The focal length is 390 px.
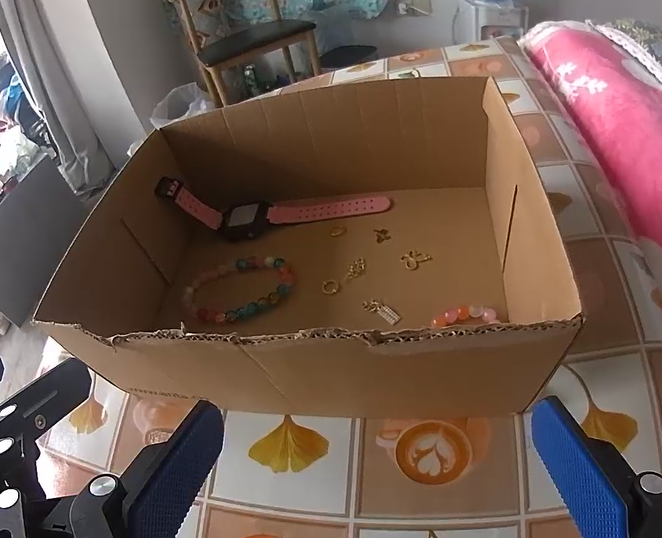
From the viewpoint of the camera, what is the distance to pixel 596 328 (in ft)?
0.70

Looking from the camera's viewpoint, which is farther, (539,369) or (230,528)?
(230,528)

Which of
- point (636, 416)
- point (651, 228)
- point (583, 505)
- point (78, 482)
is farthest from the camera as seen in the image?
point (651, 228)

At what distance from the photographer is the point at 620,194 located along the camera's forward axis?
313mm

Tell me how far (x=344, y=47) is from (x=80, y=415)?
170.3cm

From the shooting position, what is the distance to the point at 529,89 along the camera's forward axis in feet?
1.35

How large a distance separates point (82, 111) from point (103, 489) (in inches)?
77.38

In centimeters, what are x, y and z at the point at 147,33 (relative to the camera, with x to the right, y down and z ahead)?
(-92.2, -114.8, 146.5)

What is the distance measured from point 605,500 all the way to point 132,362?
0.22m

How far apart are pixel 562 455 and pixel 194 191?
387mm

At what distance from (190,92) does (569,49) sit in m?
1.62

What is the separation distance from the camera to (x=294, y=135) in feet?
1.06

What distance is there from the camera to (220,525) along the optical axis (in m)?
0.20

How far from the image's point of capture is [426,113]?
288mm

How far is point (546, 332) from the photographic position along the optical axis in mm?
123

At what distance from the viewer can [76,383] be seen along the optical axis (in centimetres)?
12.8

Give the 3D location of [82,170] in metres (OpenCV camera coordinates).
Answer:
(-1.231, -0.501, 1.569)

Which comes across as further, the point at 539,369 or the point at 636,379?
the point at 636,379

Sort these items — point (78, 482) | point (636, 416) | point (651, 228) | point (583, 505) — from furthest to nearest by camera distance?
point (651, 228)
point (78, 482)
point (636, 416)
point (583, 505)

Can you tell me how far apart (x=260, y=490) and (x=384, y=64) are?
0.62m

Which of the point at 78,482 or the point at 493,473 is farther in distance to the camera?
the point at 78,482

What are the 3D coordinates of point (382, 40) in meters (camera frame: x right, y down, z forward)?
(0.221, -1.150, 1.674)

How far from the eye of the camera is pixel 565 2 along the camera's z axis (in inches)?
51.49
